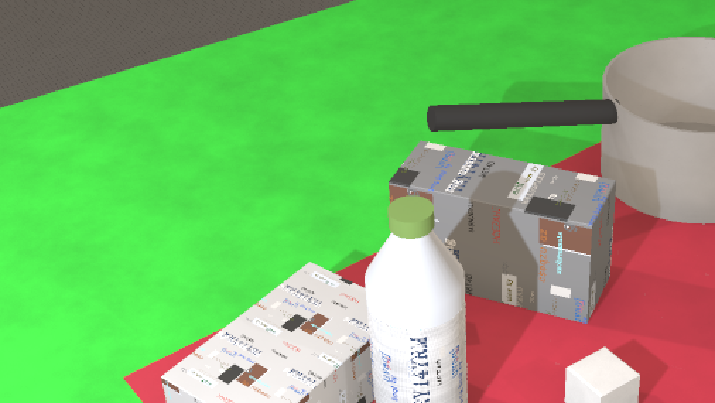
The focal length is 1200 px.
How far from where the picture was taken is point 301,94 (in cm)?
127.5

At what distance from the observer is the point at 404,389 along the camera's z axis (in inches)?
32.57

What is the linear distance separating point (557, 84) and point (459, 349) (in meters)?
0.51

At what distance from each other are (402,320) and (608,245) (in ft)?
0.81

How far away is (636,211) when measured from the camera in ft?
3.49

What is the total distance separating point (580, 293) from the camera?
934mm

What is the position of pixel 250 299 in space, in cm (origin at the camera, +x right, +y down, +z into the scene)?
(-8.9, 8.2, 100.5)

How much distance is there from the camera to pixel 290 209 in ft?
3.62

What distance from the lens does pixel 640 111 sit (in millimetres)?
1157

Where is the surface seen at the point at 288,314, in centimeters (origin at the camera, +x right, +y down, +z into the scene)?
(-5.1, 8.4, 89.0)

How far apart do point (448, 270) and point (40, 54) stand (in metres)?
2.25

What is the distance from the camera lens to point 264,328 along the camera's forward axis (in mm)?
879

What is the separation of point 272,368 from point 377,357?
7.7cm

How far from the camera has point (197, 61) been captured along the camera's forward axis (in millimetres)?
1350
